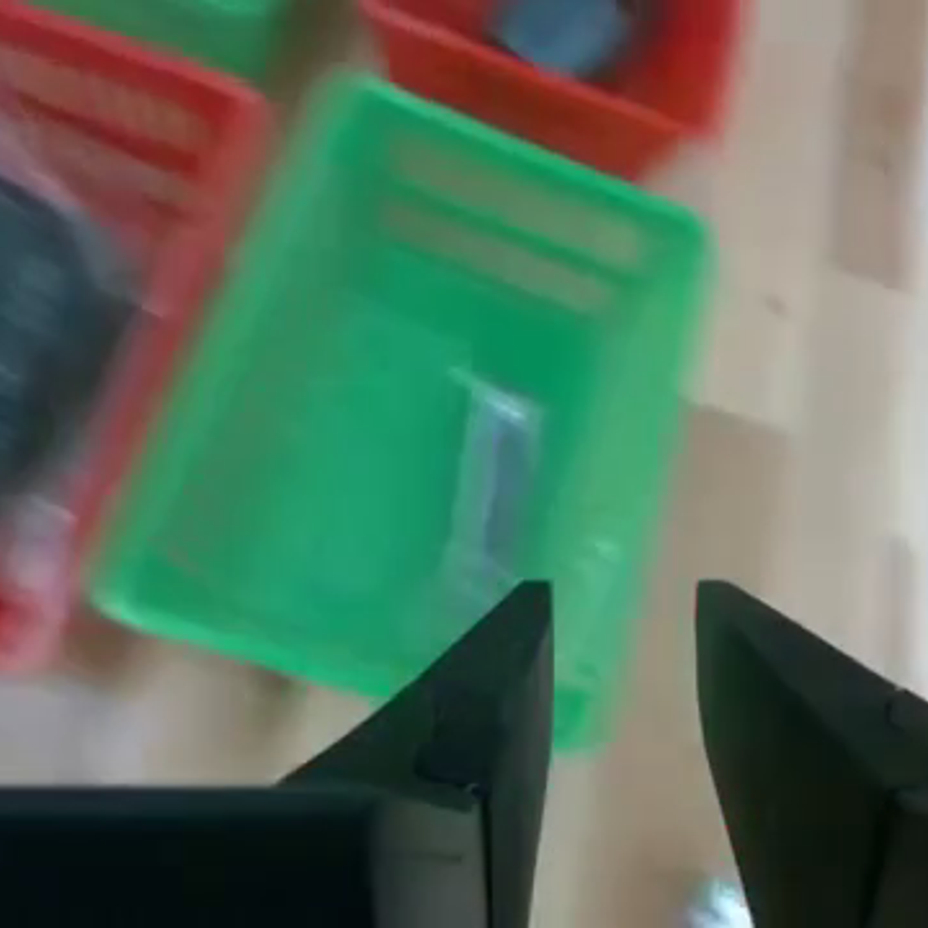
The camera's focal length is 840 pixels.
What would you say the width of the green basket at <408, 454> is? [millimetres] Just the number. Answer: 118
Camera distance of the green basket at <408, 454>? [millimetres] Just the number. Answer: 255
